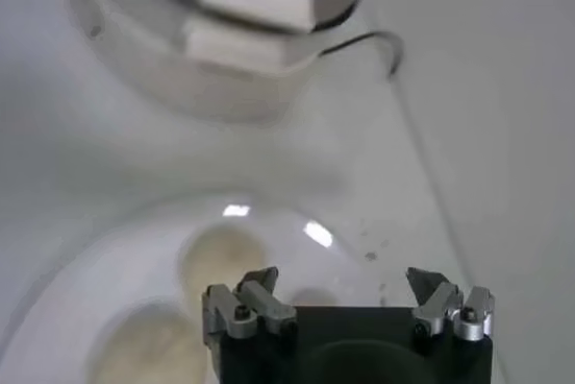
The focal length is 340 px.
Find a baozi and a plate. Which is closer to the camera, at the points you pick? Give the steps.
Baozi: at (222, 261), depth: about 32.4 cm
Plate: at (85, 292), depth: about 27.0 cm
Compare the depths: 27.0 < 32.4
Answer: plate
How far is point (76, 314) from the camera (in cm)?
26.4
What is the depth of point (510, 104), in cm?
45.2
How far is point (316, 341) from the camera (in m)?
0.142
